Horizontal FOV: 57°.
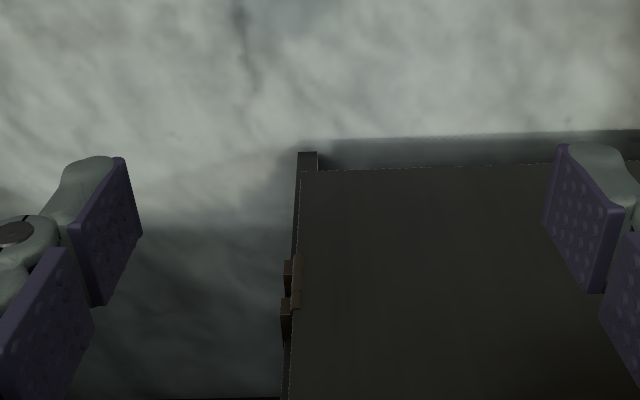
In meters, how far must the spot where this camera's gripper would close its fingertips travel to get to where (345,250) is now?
0.241

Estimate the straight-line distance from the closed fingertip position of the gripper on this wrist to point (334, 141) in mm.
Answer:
391

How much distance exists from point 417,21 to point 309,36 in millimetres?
87

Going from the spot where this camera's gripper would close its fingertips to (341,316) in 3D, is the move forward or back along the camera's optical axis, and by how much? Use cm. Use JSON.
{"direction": "forward", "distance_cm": 18.8}

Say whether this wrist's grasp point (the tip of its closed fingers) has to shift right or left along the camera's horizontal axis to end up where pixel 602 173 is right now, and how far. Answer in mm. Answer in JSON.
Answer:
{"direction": "right", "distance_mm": 54}

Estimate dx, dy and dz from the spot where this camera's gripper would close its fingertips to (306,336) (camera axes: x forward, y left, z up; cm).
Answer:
(17.6, 1.2, -7.5)

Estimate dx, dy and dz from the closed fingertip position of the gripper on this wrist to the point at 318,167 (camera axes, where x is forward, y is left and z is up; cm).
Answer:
(40.2, 0.6, 2.9)

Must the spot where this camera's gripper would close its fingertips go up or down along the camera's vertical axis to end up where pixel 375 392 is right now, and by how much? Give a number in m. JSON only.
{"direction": "down", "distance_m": 0.094}

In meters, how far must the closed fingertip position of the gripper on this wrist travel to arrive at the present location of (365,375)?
0.178

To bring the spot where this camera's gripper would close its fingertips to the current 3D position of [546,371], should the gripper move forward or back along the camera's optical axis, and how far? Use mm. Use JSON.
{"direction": "forward", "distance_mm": 151}

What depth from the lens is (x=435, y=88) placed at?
50.0 centimetres

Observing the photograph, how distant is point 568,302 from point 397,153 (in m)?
0.237

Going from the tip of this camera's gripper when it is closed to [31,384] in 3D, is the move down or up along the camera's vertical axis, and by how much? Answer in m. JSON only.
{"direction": "down", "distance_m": 0.031}

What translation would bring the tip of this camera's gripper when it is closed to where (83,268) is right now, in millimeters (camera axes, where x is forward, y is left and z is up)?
(-20, 53, -15)

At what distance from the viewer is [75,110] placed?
51.1 cm

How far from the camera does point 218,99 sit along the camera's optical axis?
1.658 feet

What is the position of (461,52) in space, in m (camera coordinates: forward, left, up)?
(0.482, -0.116, 0.121)

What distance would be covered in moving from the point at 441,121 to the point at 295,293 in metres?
0.245

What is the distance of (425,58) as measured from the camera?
0.485 meters

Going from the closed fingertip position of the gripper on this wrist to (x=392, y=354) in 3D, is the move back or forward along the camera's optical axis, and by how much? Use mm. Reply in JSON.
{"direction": "forward", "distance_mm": 164}
